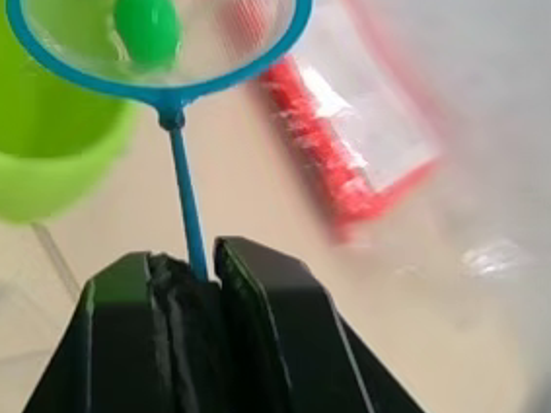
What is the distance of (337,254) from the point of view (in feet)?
1.62

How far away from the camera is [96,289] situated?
0.244ft

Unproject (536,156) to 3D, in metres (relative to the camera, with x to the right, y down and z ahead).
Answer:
(0.208, -0.040, 0.663)

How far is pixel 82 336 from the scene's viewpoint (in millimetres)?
67

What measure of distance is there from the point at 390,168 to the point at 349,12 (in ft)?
0.51

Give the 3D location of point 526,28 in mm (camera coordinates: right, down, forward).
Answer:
(195, -141, 643)

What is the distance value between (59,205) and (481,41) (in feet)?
1.73

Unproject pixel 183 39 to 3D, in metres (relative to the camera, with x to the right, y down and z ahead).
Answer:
(-0.022, -0.039, 0.181)

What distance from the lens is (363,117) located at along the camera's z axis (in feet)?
1.82

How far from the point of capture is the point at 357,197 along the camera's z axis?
504 millimetres

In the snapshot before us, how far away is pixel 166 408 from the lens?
6.1 cm

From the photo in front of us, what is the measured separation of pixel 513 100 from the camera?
658 millimetres

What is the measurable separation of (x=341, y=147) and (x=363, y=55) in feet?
0.46

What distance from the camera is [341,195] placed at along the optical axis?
0.49m

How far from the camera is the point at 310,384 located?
6.4cm

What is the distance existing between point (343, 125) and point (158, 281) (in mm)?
449
